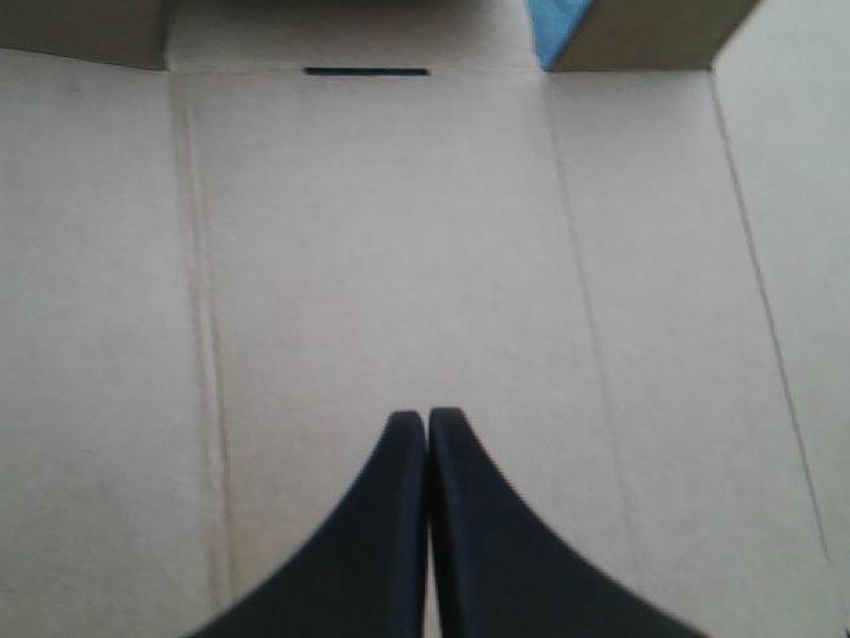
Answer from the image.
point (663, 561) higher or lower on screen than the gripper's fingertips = lower
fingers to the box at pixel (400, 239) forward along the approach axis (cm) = 18.7
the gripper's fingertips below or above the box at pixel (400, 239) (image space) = below
